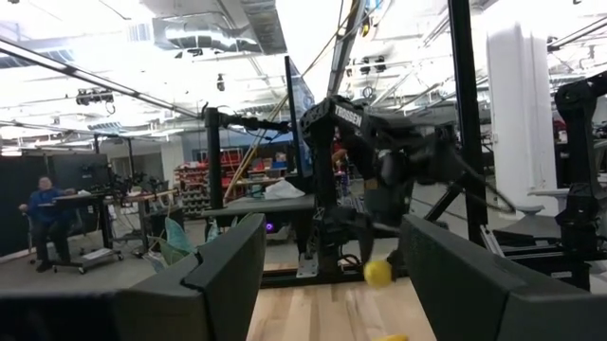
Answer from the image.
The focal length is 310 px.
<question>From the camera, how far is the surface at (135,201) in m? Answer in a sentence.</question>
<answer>Looking through the camera, the surface at (135,201) is about 3.56m away.</answer>
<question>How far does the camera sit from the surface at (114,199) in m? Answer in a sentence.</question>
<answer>The surface at (114,199) has a depth from the camera of 3.46m.</answer>
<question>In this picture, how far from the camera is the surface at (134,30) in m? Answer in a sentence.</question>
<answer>Seen from the camera, the surface at (134,30) lies at a depth of 3.23m.</answer>
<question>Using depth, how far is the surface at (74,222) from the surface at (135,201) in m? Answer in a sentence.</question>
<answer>The surface at (135,201) lies at a distance from the surface at (74,222) of about 0.63m.</answer>
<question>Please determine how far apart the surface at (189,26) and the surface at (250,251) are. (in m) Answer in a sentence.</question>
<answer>The distance separating the surface at (189,26) and the surface at (250,251) is roughly 3.78m.</answer>
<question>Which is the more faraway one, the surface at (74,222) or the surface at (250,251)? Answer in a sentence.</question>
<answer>Depth comparison of the surface at (74,222) and the surface at (250,251): the farther is the surface at (74,222).</answer>
